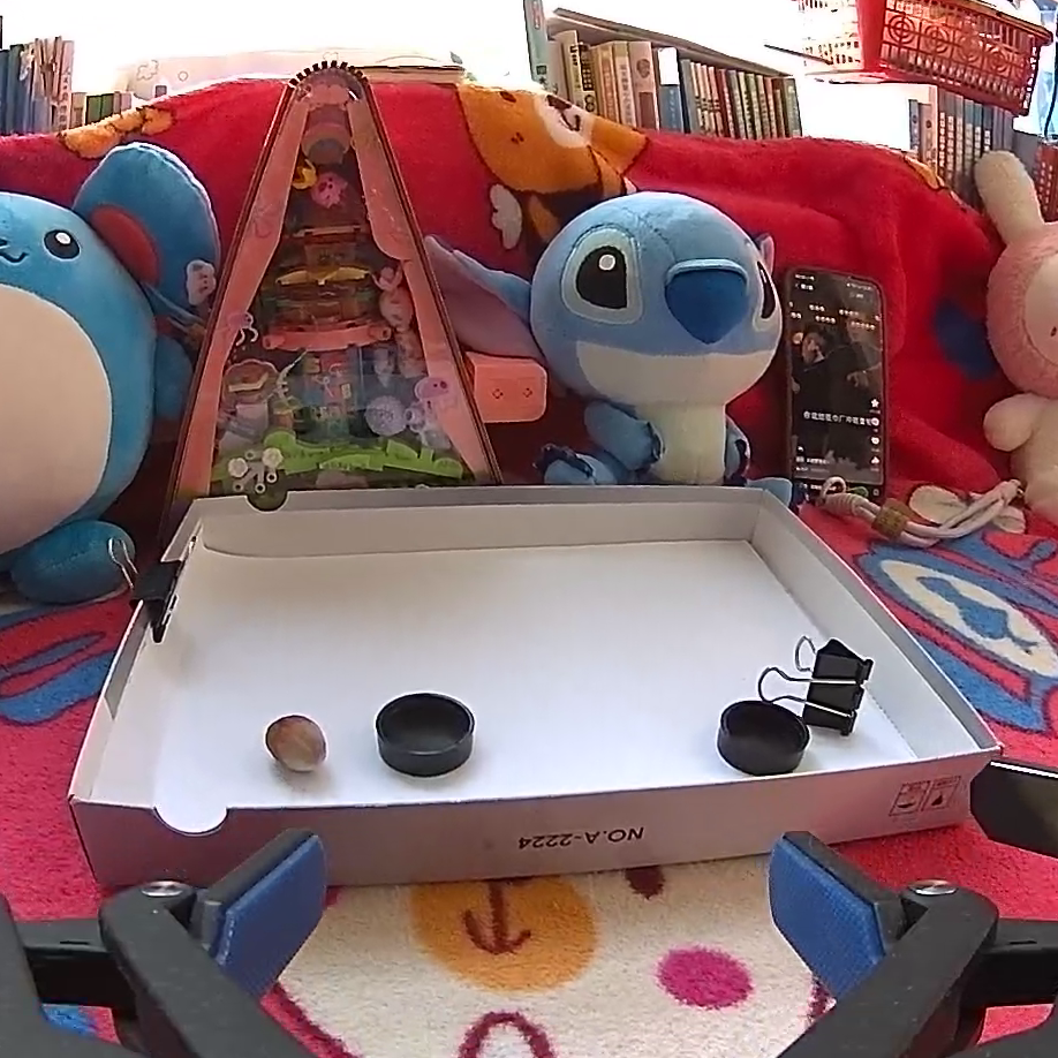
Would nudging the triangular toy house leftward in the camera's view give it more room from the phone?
Yes.
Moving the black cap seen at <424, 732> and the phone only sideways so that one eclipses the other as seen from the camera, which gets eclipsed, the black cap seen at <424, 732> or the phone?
The phone.
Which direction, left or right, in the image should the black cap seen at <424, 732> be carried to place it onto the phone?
Right.
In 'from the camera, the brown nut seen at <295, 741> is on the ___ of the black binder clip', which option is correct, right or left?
Left.
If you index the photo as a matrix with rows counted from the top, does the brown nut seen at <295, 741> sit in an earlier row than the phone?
No.
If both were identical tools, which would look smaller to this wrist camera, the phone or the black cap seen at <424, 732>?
The phone.
